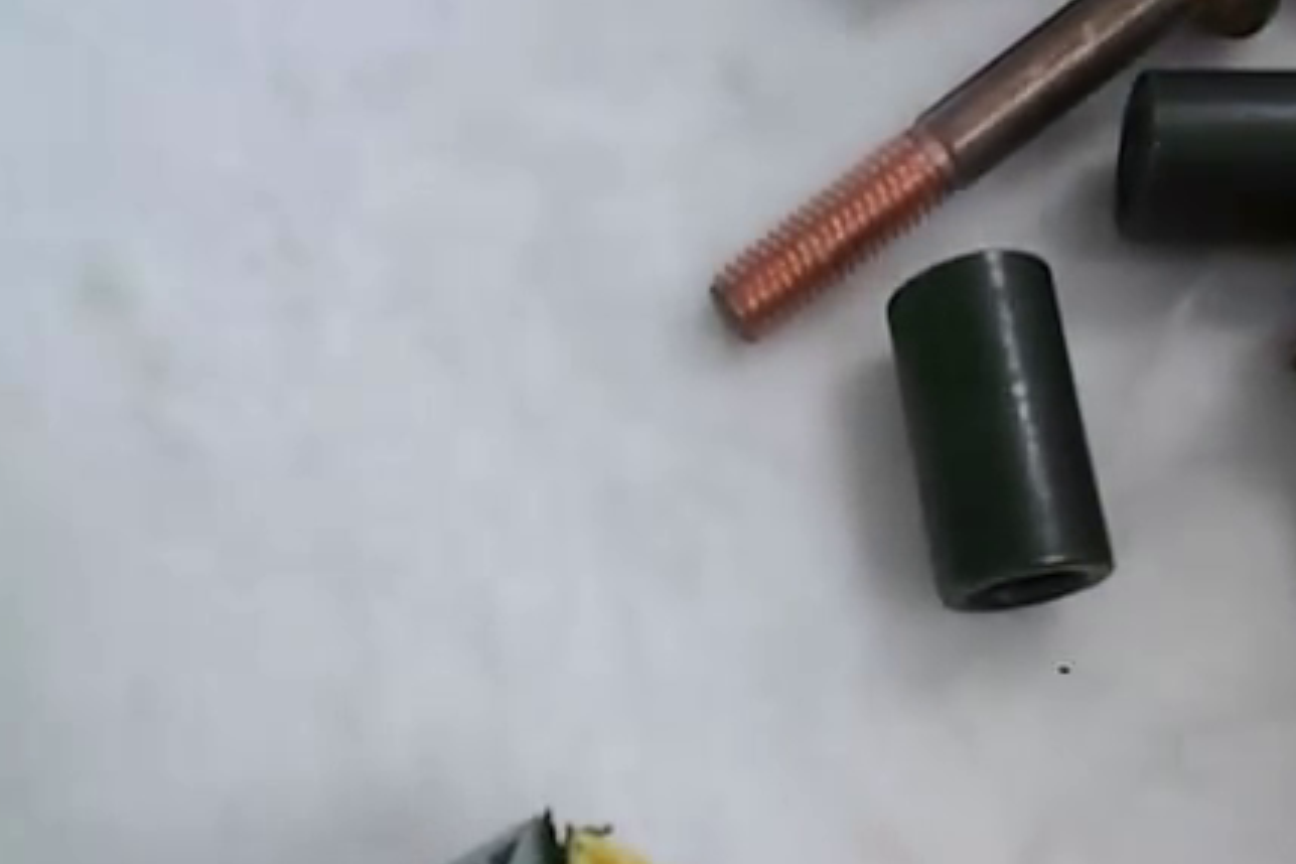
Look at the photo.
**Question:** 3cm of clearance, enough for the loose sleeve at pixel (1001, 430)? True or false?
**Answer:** True

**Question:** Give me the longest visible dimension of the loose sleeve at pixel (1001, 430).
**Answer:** That's around 3.7cm.

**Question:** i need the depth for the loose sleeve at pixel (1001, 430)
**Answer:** It's 14.0cm away.

